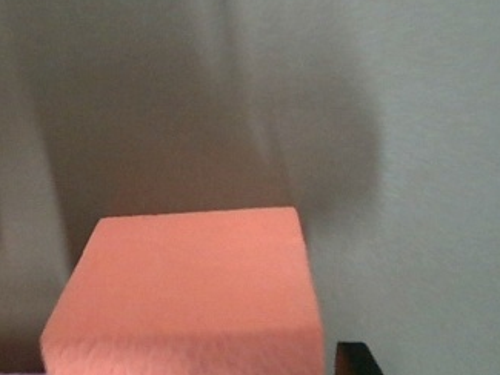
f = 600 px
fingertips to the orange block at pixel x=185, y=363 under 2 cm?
nope
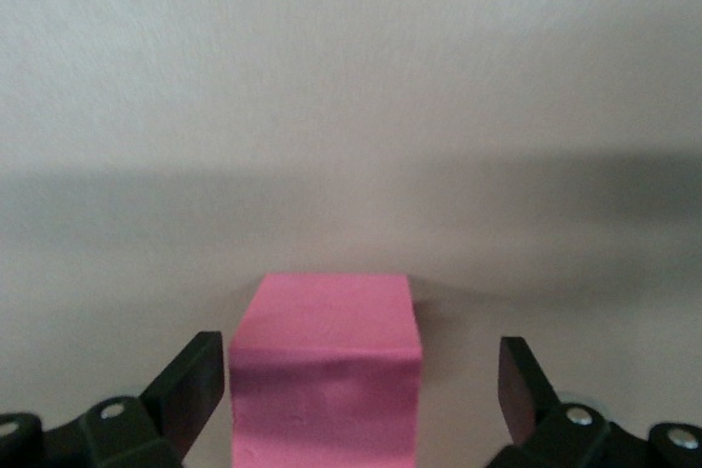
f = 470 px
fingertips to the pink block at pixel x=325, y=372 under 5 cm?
yep
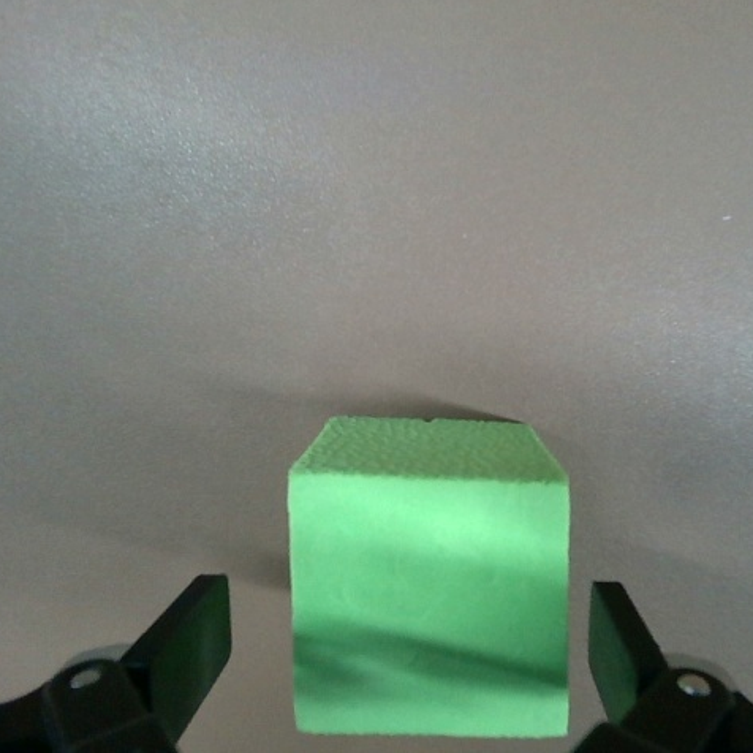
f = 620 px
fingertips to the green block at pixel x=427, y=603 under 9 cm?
yep
